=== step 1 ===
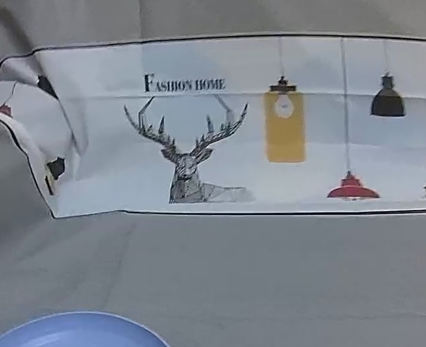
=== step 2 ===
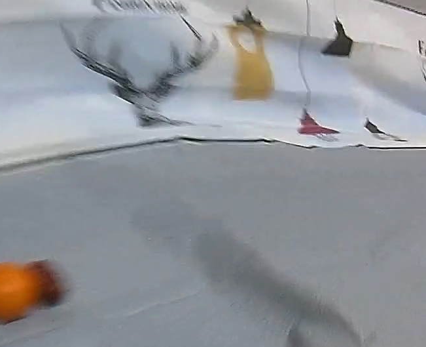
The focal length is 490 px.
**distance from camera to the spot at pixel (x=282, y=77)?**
27.0in

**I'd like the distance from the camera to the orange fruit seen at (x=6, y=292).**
10.4in

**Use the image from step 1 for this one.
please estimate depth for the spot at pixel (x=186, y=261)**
23.2in

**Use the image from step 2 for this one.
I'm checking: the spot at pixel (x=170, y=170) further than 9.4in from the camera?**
yes

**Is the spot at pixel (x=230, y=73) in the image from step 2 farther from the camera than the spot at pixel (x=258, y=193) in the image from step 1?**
no

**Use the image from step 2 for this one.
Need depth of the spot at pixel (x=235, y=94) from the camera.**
25.5in

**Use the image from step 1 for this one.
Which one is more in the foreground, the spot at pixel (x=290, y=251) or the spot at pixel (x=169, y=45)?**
the spot at pixel (x=290, y=251)

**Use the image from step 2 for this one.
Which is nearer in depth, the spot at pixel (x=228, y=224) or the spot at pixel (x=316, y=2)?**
the spot at pixel (x=228, y=224)

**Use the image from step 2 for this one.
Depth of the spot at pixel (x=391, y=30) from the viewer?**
31.2in

